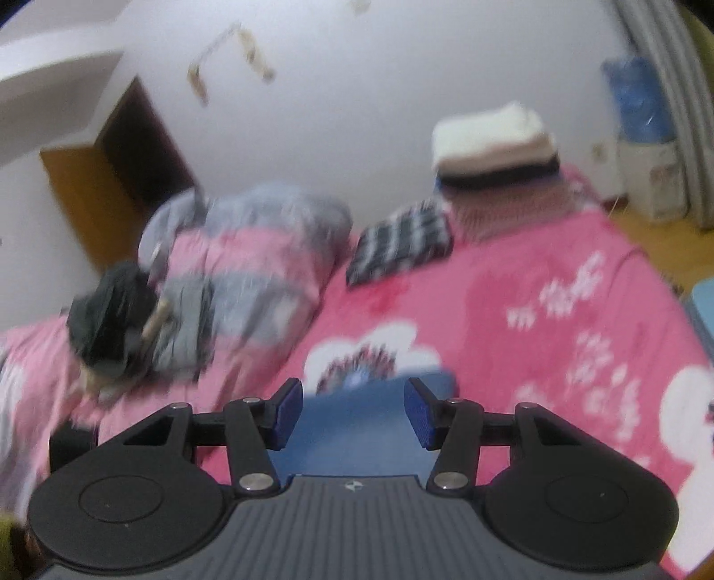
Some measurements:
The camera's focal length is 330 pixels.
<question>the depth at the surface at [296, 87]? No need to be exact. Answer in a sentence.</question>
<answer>The camera is separated from the surface at [296, 87] by 135 cm.</answer>
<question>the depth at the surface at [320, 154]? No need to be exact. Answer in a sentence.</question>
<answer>The camera is separated from the surface at [320, 154] by 153 cm.</answer>
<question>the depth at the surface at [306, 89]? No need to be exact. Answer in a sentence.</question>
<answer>The camera is separated from the surface at [306, 89] by 134 cm.</answer>
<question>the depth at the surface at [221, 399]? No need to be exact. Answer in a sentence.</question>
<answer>The camera is separated from the surface at [221, 399] by 48 cm.</answer>
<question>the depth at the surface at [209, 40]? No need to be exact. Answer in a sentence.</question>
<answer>The camera is separated from the surface at [209, 40] by 126 cm.</answer>
